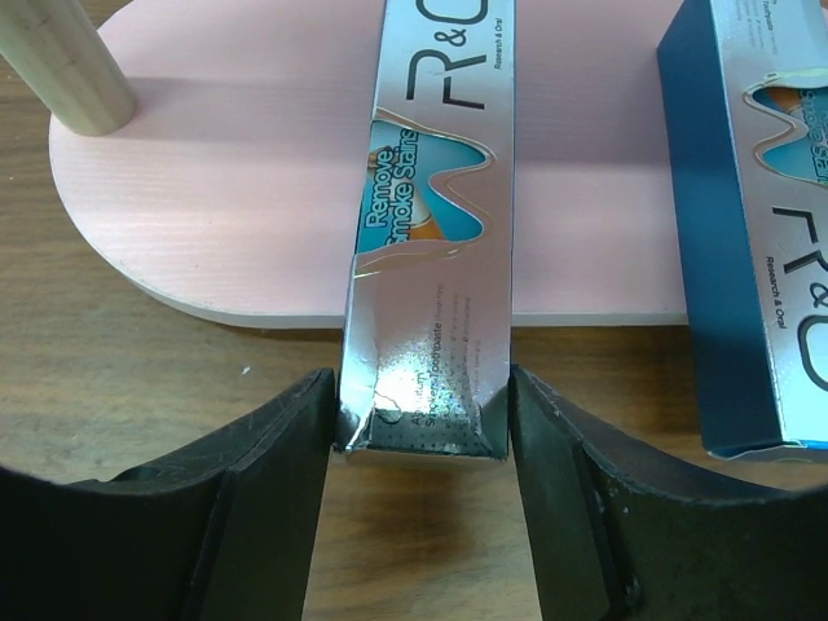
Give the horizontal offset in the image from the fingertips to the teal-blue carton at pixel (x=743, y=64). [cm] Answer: 12 cm to the right.
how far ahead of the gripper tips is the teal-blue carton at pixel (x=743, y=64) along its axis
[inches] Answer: Roughly 4 in.
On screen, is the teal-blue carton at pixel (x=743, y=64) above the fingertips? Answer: Yes.
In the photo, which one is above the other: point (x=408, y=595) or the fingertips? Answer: The fingertips.
